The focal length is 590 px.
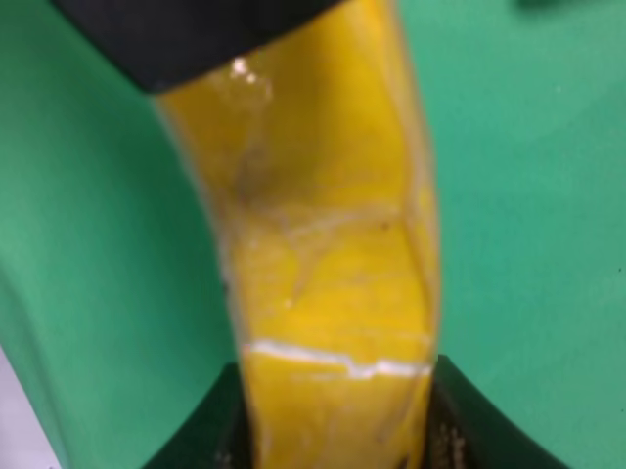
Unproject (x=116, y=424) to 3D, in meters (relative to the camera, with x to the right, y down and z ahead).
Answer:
(-0.101, 0.097, 0.307)

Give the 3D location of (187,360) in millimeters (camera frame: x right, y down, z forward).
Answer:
(-65, 63, 304)

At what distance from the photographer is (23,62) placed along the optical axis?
281mm

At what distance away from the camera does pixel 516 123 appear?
0.962 feet

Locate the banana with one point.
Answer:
(323,243)

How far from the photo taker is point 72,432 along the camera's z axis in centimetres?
30.9

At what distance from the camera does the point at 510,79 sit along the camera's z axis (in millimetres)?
290

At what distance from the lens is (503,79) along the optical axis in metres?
0.290

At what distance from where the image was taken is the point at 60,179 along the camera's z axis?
28.9 centimetres

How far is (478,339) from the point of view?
0.306 meters

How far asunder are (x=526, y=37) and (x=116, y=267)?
228 millimetres

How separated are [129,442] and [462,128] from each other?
0.758 feet

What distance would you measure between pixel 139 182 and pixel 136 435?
13.0 cm

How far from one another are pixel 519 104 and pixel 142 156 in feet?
0.606

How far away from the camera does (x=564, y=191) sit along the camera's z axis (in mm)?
299
